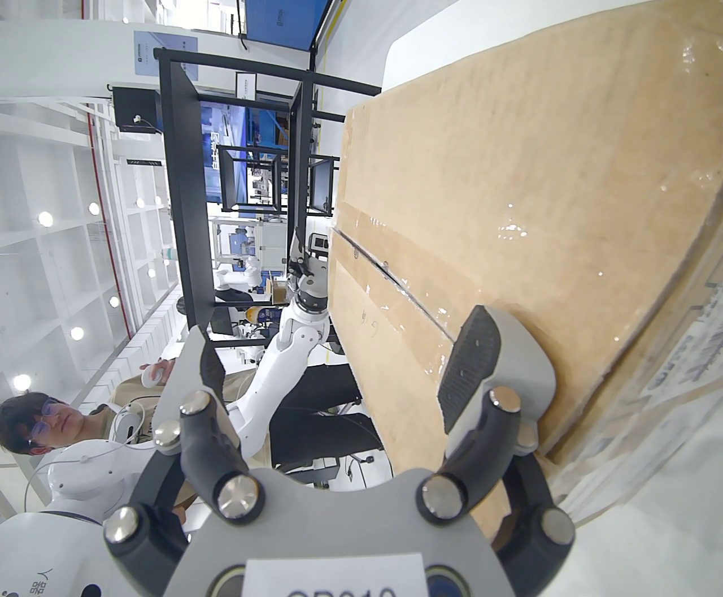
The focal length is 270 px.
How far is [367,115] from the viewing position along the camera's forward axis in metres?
0.218

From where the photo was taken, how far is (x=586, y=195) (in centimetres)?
7.2

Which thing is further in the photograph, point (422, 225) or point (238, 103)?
point (238, 103)

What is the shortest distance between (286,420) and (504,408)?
91.7 cm

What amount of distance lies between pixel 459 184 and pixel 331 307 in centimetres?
25.9

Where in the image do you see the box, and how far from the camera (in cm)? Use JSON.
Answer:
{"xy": [509, 197], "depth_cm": 9.7}

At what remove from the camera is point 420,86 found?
0.145 metres

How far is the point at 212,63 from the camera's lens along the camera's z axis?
1.887ft

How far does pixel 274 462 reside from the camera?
84.9 centimetres

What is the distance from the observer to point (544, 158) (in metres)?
0.082

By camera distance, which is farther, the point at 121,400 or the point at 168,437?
the point at 121,400

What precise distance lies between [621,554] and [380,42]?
2.300 meters

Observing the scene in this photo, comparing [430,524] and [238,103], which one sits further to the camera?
[238,103]

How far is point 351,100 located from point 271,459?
2492 mm

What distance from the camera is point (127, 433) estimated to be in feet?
2.762

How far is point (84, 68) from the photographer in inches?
107.74

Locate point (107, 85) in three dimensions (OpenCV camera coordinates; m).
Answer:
(-2.913, -2.636, 2.880)

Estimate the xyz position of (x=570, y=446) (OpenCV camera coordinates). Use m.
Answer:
(0.066, 0.042, 0.079)
